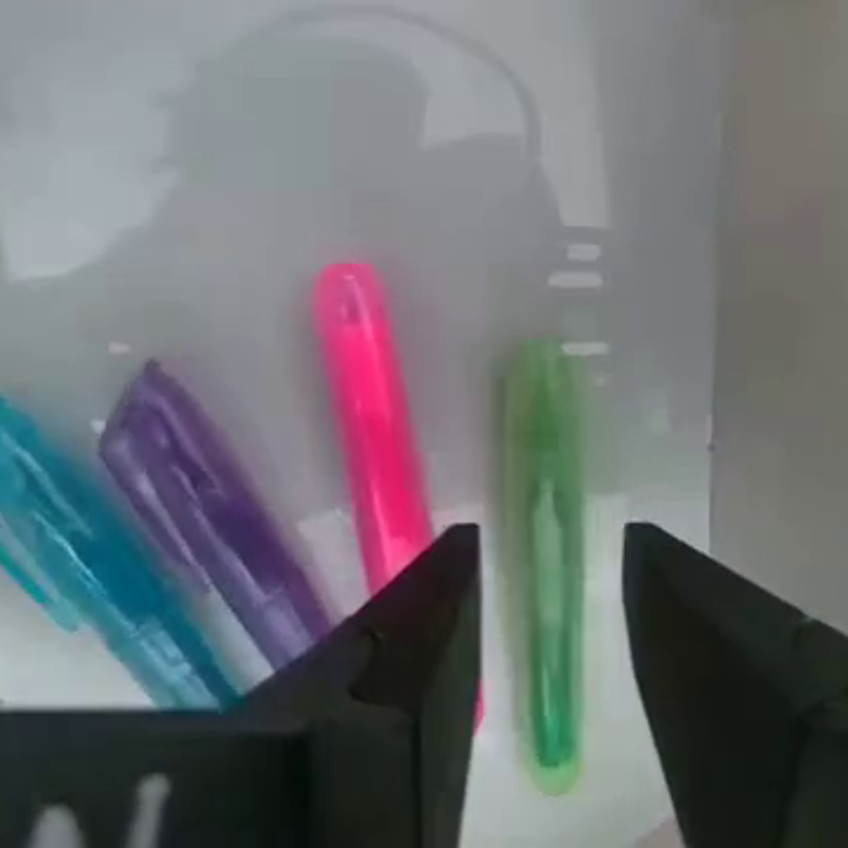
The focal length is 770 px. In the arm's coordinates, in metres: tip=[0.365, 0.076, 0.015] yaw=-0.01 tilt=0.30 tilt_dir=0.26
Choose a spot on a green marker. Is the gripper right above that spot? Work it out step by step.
Green marker: at (542, 389)
Where the gripper would land: (516, 515)
Error right in the picture ≈ 0.004 m
Error up in the picture ≈ 0.022 m
Picture right, in the arm's axes = (cos(yaw), sin(yaw)) = (cos(-0.01), sin(-0.01)) = (1.000, -0.010)
Picture up, in the arm's axes = (-sin(yaw), cos(yaw)) = (0.010, 1.000)
Move = error right * picture right + error up * picture up = 0.004 * (1.000, -0.010) + 0.022 * (0.010, 1.000) = (0.004, 0.022) m
Target = tip + move = (0.365, 0.076) + (0.004, 0.022) = (0.369, 0.098) m
Length of the move = sqrt(0.004^2 + 0.022^2) = 0.022 m
Lined up (within 0.02 m)? 0.022 >= 0.02, so no
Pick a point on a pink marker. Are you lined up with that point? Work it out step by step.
Pink marker: at (392, 509)
Where the gripper would land: (516, 515)
Error right in the picture ≈ -0.021 m
Error up in the picture ≈ 0.004 m
Picture right, in the arm's axes = (cos(yaw), sin(yaw)) = (cos(-0.01), sin(-0.01)) = (1.000, -0.010)
Picture up, in the arm's axes = (-sin(yaw), cos(yaw)) = (0.010, 1.000)
Move = error right * picture right + error up * picture up = -0.021 * (1.000, -0.010) + 0.004 * (0.010, 1.000) = (-0.021, 0.004) m
Target = tip + move = (0.365, 0.076) + (-0.021, 0.004) = (0.344, 0.080) m
Length of the move = sqrt((-0.021)^2 + 0.004^2) = 0.021 m
Lined up (within 0.02 m)? 0.021 >= 0.02, so no
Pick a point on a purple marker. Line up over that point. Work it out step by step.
Purple marker: at (177, 472)
Where the gripper would land: (516, 515)
Error right in the picture ≈ -0.052 m
Error up in the picture ≈ 0.012 m
Picture right, in the arm's axes = (cos(yaw), sin(yaw)) = (cos(-0.01), sin(-0.01)) = (1.000, -0.010)
Picture up, in the arm's axes = (-sin(yaw), cos(yaw)) = (0.010, 1.000)
Move = error right * picture right + error up * picture up = -0.052 * (1.000, -0.010) + 0.012 * (0.010, 1.000) = (-0.052, 0.013) m
Target = tip + move = (0.365, 0.076) + (-0.052, 0.013) = (0.313, 0.089) m
Length of the move = sqrt((-0.052)^2 + 0.013^2) = 0.054 m
Lined up before moving (within 0.02 m)? 0.054 >= 0.02, so no
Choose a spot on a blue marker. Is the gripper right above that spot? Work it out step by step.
Blue marker: at (24, 502)
Where the gripper would land: (516, 515)
Error right in the picture ≈ -0.073 m
Error up in the picture ≈ 0.010 m
Picture right, in the arm's axes = (cos(yaw), sin(yaw)) = (cos(-0.01), sin(-0.01)) = (1.000, -0.010)
Picture up, in the arm's axes = (-sin(yaw), cos(yaw)) = (0.010, 1.000)
Move = error right * picture right + error up * picture up = -0.073 * (1.000, -0.010) + 0.010 * (0.010, 1.000) = (-0.073, 0.011) m
Target = tip + move = (0.365, 0.076) + (-0.073, 0.011) = (0.292, 0.087) m
Length of the move = sqrt((-0.073)^2 + 0.011^2) = 0.074 m
Lined up (within 0.02 m)? 0.074 >= 0.02, so no
